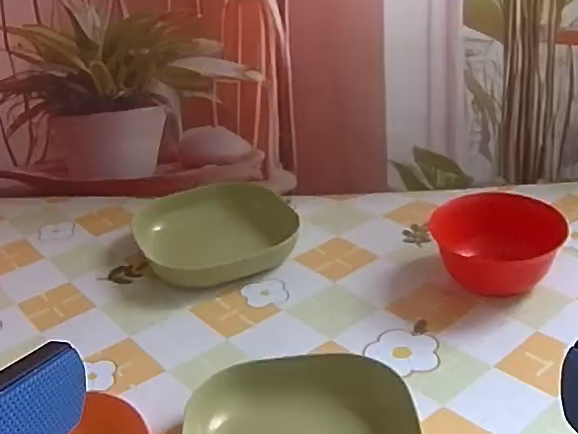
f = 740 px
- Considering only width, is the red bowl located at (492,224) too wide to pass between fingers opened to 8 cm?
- yes
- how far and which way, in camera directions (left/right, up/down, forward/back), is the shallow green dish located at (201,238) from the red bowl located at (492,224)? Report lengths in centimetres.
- 27 cm left / 2 cm down / 6 cm forward
